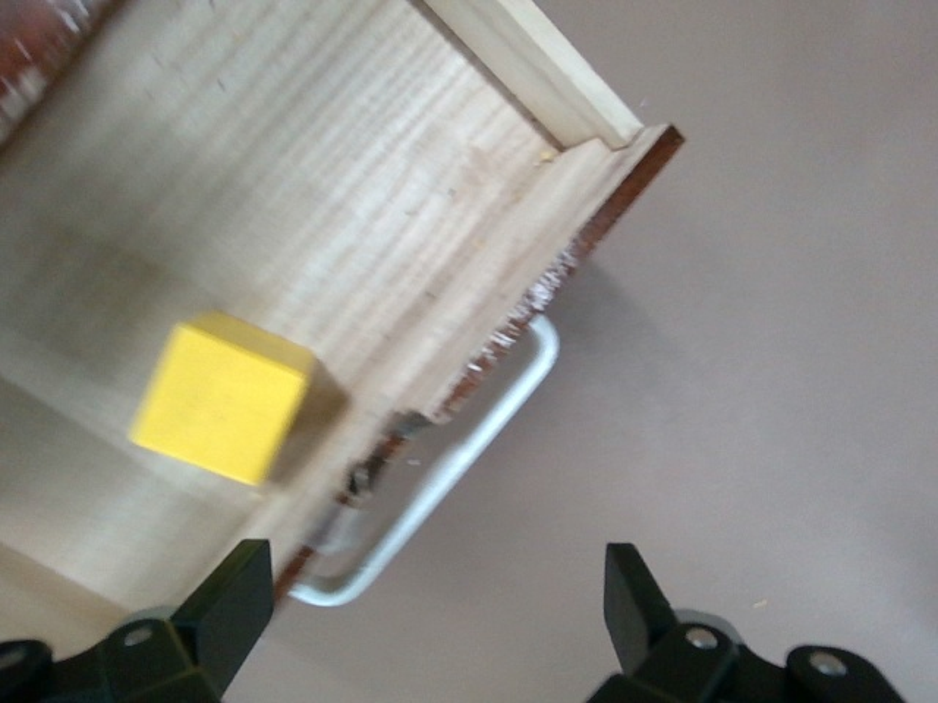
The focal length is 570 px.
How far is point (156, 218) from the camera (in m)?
0.240
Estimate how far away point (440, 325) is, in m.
0.244
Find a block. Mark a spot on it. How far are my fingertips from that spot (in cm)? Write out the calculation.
Where the fingertips would meet: pixel (437, 572), depth: about 16.4 cm
Block: pixel (229, 381), depth: about 20.8 cm
Forward = object depth - fingertip depth = 20.8 - 16.4 = 4.4 cm
Right of the fingertips: about -7.9 cm
Down from the fingertips: about -5.4 cm
Distance = sqrt(forward^2 + right^2 + down^2) = sqrt(4.4^2 + (-7.9)^2 + (-5.4)^2) = 10.5 cm
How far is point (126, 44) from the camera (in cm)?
22.4
